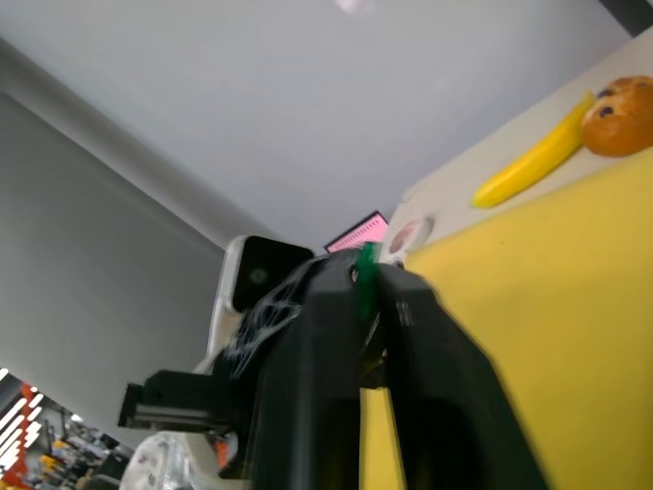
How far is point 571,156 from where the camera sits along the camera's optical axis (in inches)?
18.77

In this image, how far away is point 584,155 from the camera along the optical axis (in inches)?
18.06

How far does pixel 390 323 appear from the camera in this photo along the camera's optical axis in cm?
7.8

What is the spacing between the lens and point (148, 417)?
12.3 centimetres

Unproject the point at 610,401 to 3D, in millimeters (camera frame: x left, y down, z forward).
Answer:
(-162, 91, 225)

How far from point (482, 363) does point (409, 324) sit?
0.01m

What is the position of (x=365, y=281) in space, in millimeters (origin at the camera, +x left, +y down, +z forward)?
(-9, 9, 95)

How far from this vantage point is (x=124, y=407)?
0.12m

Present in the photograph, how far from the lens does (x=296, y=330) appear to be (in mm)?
71

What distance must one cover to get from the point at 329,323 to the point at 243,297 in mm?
144

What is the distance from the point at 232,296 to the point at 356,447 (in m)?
0.16

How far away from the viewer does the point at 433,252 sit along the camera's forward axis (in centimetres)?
57.0

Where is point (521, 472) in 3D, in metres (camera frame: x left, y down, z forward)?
(-0.026, 0.030, 0.052)

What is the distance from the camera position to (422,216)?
2.329ft

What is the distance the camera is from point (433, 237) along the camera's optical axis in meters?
0.65

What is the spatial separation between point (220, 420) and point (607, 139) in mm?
456

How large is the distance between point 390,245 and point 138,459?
568 mm

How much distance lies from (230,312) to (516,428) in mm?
166
